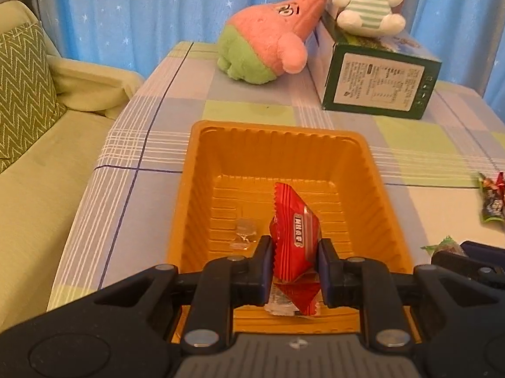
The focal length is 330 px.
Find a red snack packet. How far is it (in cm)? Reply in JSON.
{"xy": [295, 227], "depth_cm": 14.7}
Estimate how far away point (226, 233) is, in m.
0.34
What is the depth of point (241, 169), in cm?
40.6
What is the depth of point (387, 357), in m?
0.05
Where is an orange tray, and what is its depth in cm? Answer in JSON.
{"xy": [234, 164], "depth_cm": 40.1}
